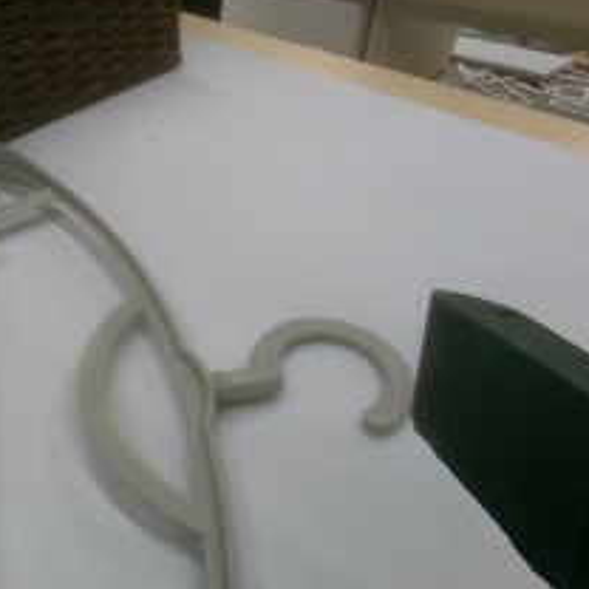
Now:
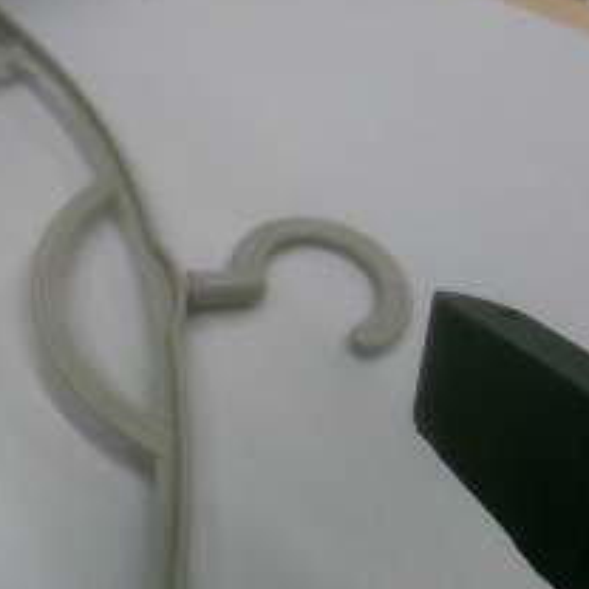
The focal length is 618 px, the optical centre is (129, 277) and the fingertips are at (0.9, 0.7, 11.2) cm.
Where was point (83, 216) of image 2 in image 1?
[118, 331]
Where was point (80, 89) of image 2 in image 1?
[102, 220]
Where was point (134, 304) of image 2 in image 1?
[169, 404]
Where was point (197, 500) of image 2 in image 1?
[243, 574]
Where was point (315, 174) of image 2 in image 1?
[317, 279]
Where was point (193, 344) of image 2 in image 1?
[225, 435]
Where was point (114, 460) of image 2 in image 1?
[167, 545]
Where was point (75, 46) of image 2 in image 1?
[96, 185]
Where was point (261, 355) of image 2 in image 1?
[286, 442]
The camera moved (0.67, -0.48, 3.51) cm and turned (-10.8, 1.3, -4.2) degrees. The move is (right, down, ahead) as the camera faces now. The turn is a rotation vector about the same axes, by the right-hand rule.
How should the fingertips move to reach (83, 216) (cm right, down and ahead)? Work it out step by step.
Match in image 1: (118, 331)
Lens distortion: small
Without the rotation = (118, 331) rotated by (10.8, -1.3, 4.2) degrees = (104, 213)
Disparity in x = 104 − 83 = 21 px
Pixels from centre = 104 − 129 = -25 px
Depth = (focal length × move right − pixels from centre × move ahead) / disparity = (618 × 0.67 − (-25) × 3.51) / 21 = (414.06 − (-87.75)) / 21 = 501.81 / 21 = 23.9 cm
Right of the camera = (x − centre x) × depth / focal length = (83 − 129) × 23.9 / 618 = -1.8 cm
Down from the camera = (y − centre y) × depth / focal length = (216 − 277) × 23.9 / 618 = -2.4 cm
Offset = (right, down, depth) − fingertips = (-1.8, -2.4, 23.9) − (0.9, 0.7, 11.2) = (-2.7, -3.1, 12.7) cm
Between the fingers? no
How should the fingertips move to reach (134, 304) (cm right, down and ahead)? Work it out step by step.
Match in image 1: (169, 404)
Lens distortion: small
Without the rotation = (169, 404) rotated by (10.8, -1.3, 4.2) degrees = (149, 288)
Disparity in y = 288 − 304 = -16 px
Pixels from centre = 288 − 277 = 11 px
Depth = (focal length × move down − pixels from centre × move ahead) / disparity = (618 × (-0.48) − 11 × 3.51) / (-16) = (-296.64 − 38.61) / (-16) = -335.25 / (-16) = 21.0 cm
Right of the camera = (x − centre x) × depth / focal length = (134 − 129) × 21.0 / 618 = 0.2 cm
Down from the camera = (y − centre y) × depth / focal length = (304 − 277) × 21.0 / 618 = 0.9 cm
Offset = (right, down, depth) − fingertips = (0.2, 0.9, 21.0) − (0.9, 0.7, 11.2) = (-0.7, 0.2, 9.8) cm
Between the fingers? no
